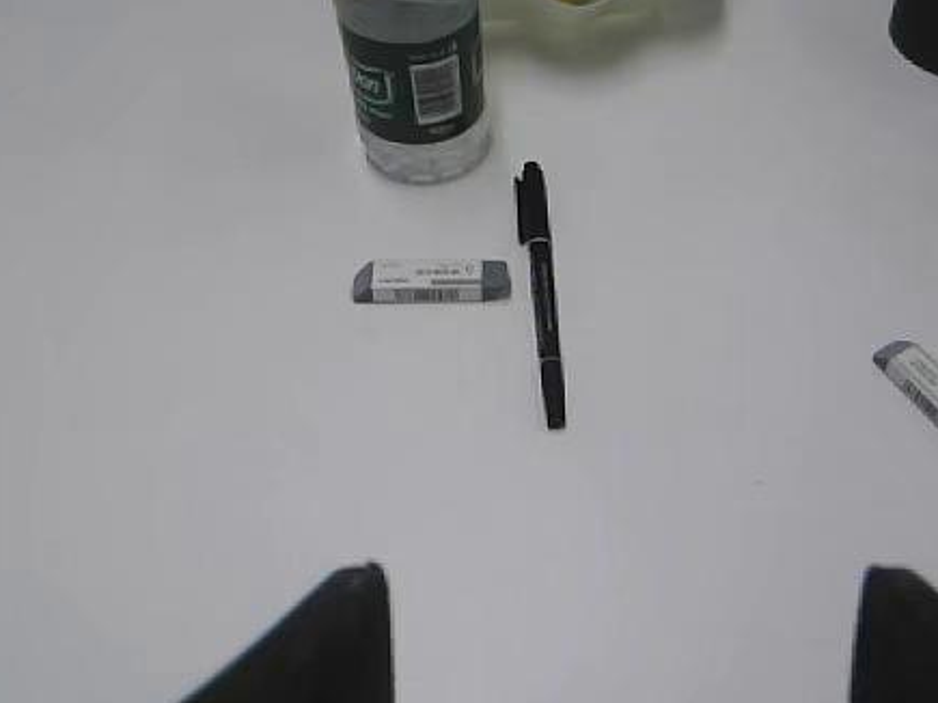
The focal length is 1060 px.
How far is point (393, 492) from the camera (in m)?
0.39
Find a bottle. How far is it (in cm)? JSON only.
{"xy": [408, 54], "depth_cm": 42.7}
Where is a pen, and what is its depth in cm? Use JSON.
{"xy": [542, 287], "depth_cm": 44.0}
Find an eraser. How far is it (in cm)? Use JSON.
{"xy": [430, 279], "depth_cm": 44.1}
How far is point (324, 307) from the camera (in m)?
0.44
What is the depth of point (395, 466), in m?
0.40
